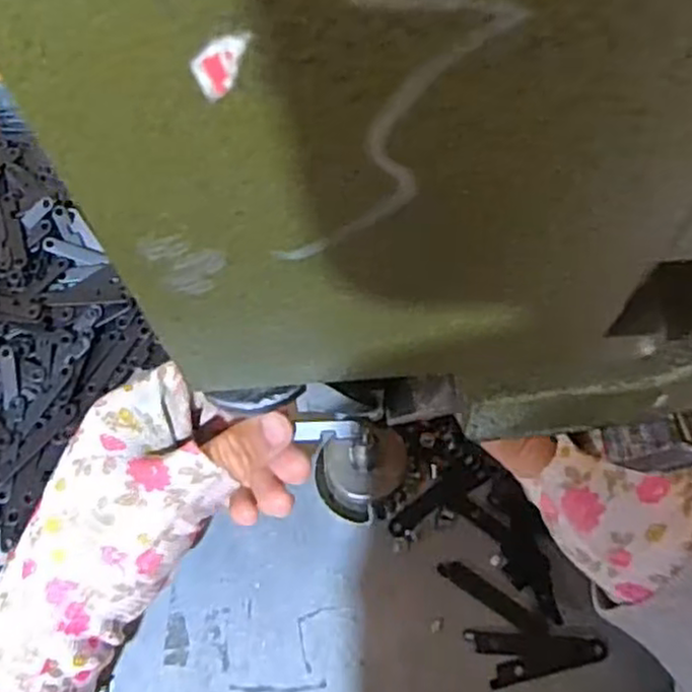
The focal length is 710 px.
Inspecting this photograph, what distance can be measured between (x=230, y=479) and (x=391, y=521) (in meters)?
0.104

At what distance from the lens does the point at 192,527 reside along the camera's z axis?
280mm

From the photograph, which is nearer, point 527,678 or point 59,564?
point 59,564

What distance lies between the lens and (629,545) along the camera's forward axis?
0.265m

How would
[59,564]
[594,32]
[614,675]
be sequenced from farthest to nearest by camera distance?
[614,675] > [59,564] > [594,32]

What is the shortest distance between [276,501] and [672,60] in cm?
26.7

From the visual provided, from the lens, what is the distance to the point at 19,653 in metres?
0.266

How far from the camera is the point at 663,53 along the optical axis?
0.068 m

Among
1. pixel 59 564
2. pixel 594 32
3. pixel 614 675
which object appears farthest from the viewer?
pixel 614 675

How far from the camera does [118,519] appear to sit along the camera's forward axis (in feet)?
0.889

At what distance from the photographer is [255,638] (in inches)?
13.53

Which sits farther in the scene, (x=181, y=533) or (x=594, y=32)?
(x=181, y=533)

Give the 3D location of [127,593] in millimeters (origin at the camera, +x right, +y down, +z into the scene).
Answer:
(-81, 90, 278)

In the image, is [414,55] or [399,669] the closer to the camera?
[414,55]

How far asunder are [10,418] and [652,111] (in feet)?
1.213

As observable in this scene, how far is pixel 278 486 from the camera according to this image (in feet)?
1.023

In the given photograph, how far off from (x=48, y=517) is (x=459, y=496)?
0.625 ft

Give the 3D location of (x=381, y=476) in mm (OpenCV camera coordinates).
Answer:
(17, 62, 358)

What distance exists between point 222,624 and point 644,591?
18.6cm

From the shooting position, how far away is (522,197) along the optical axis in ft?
0.292

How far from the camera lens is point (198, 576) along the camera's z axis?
35.4 centimetres

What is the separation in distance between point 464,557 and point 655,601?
103 millimetres

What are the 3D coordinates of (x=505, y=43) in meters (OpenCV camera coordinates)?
(0.015, -0.029, 0.065)
